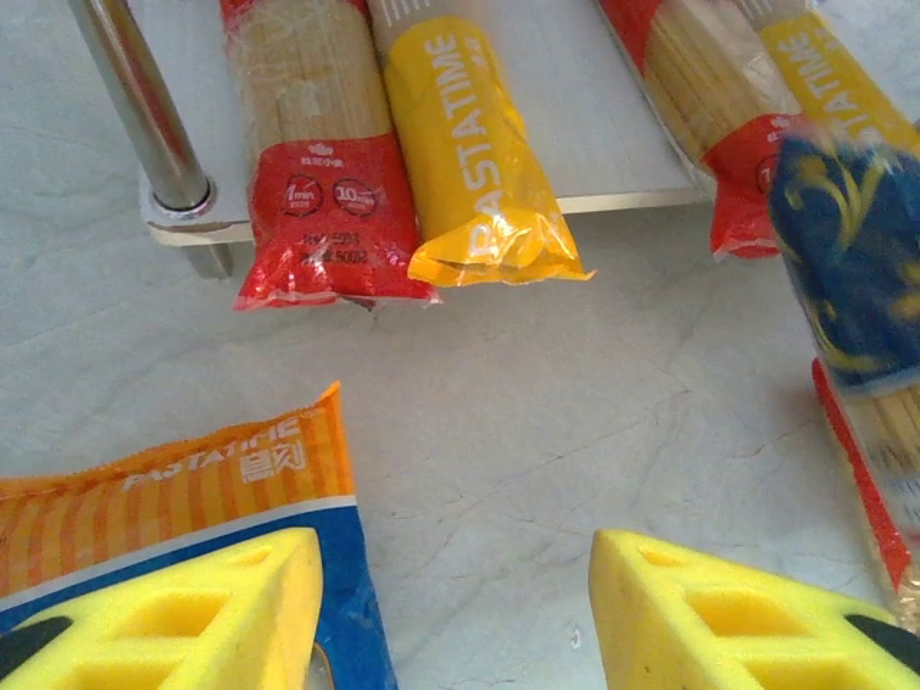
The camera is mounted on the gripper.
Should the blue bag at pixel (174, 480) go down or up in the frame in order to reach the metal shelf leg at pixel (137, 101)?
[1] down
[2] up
[2]
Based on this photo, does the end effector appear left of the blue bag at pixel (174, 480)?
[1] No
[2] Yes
[1]
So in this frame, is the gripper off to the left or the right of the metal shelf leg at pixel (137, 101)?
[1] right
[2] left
[1]
